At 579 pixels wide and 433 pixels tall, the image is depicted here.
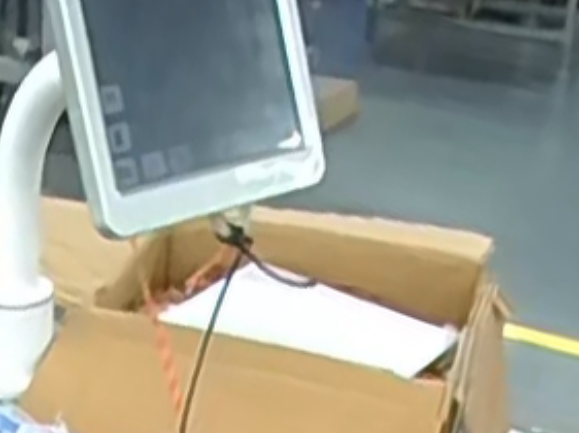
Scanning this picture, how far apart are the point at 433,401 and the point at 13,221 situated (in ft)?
0.974

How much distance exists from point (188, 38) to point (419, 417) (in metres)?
0.308

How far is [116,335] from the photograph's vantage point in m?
0.845

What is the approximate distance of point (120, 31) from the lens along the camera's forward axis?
0.608 metres

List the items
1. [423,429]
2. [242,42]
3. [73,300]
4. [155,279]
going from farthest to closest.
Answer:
[155,279] → [73,300] → [423,429] → [242,42]

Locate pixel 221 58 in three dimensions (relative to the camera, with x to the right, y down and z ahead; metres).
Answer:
(-0.035, -0.082, 0.646)

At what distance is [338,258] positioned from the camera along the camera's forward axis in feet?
3.420

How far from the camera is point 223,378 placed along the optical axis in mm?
826

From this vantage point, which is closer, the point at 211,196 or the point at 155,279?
the point at 211,196

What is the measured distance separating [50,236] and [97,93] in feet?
1.203

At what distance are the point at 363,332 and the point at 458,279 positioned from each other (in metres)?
0.096

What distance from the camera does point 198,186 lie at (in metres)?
0.630

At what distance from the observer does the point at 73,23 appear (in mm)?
592

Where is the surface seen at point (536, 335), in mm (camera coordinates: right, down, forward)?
(489, 235, 2544)

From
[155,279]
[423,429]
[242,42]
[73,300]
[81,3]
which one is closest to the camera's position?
[81,3]

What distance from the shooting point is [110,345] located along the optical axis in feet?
2.763

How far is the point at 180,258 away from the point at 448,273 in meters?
0.220

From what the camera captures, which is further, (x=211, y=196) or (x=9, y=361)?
(x=9, y=361)

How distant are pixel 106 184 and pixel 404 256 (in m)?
0.469

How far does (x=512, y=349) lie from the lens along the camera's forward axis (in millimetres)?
2526

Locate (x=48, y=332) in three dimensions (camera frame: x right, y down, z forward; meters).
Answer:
(-0.163, 0.079, 0.830)

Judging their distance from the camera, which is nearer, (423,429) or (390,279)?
(423,429)

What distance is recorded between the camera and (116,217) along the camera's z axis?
2.002 ft
